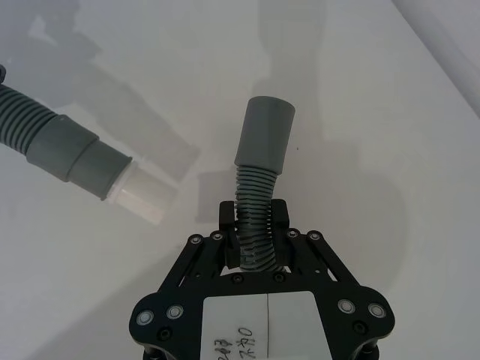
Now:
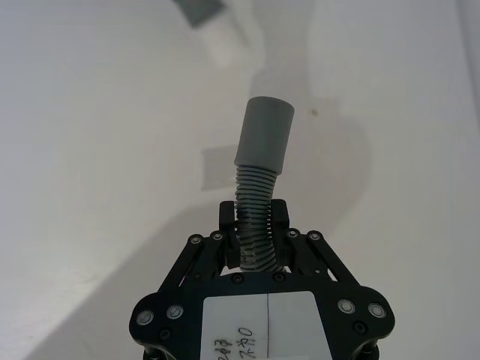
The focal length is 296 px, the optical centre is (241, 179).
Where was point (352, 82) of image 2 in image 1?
[318, 169]
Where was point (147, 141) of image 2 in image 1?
[97, 318]
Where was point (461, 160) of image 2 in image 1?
out of view
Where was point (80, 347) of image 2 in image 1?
out of view
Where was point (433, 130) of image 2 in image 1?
[447, 190]
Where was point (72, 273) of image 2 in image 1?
out of view
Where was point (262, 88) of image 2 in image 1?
[211, 214]
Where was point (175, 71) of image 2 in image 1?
[111, 229]
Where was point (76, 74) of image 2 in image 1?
[12, 267]
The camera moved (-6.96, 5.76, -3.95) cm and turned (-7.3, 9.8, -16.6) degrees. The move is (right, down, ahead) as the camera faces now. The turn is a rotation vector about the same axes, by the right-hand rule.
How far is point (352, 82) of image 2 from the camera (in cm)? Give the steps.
Same point in image 1: (318, 169)
Lens distortion: small
With the camera's turn undone = (318, 169) rotated by (7.3, -9.8, 16.6) degrees = (272, 147)
Shift in x = 272 - 352 = -80 px
Pixels from centre = 272 - 241 = 31 px
Depth = (focal length * move right - pixels from centre * move ahead) / shift = (296 * (-6.96) - 31 * (-3.95)) / (-80) = (-2060.16 - (-122.45)) / (-80) = -1937.71 / (-80) = 24.2 cm
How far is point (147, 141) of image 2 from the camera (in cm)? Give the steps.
Same point in image 1: (97, 318)
Lens distortion: small
With the camera's turn undone = (97, 318) rotated by (7.3, -9.8, 16.6) degrees = (4, 231)
Shift in x = 4 - 147 = -143 px
Pixels from centre = 4 - 241 = -237 px
Depth = (focal length * move right - pixels from centre * move ahead) / shift = (296 * (-6.96) - (-237) * (-3.95)) / (-143) = (-2060.16 - 936.15) / (-143) = -2996.31 / (-143) = 21.0 cm
